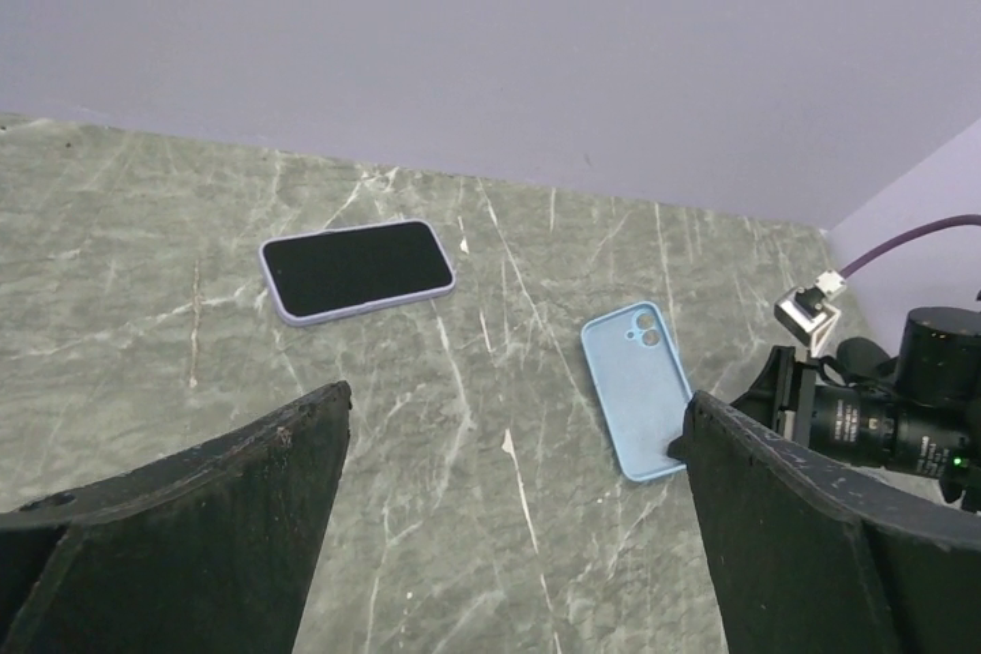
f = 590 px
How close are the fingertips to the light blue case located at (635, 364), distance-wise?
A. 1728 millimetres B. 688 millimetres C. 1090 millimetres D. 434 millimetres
D
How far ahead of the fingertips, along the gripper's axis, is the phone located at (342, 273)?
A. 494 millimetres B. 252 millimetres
B
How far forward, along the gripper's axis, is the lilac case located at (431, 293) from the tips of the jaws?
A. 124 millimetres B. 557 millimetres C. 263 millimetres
C
